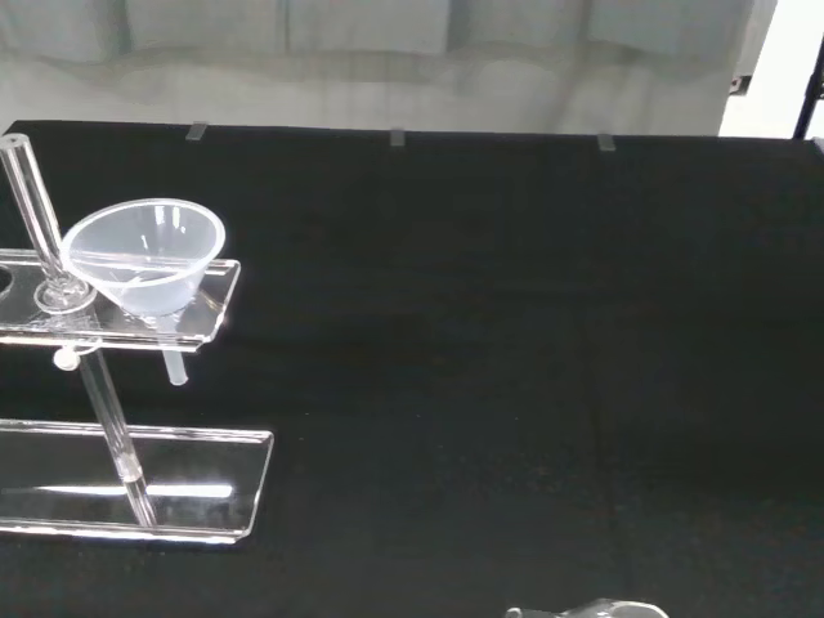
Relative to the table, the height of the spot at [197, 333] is seven inches.
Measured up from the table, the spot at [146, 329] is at seven inches.
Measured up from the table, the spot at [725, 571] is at zero inches.
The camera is nineteen inches above the table.
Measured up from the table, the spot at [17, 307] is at seven inches.
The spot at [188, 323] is seven inches above the table.
